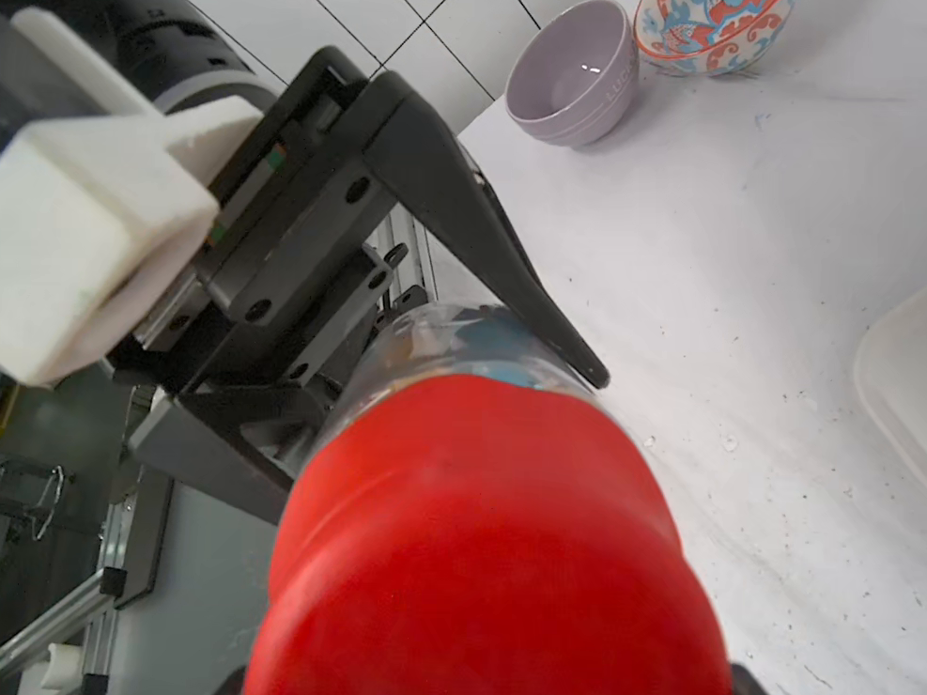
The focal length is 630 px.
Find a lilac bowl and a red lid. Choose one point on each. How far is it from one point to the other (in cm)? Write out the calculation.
Lilac bowl: at (571, 53), depth ≈ 53.8 cm
Red lid: at (489, 683), depth ≈ 7.4 cm
Offset in the image plane ≈ 27.6 cm
Depth offset = 53.8 − 7.4 = 46.4 cm
Straight-line distance = √(offset in the image plane² + depth offset²) = √(27.6² + 46.4²) = 54.0 cm
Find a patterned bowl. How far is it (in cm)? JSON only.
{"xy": [715, 6], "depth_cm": 49.1}
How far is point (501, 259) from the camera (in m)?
0.157
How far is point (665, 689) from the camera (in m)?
0.076
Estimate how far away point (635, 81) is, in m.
0.493
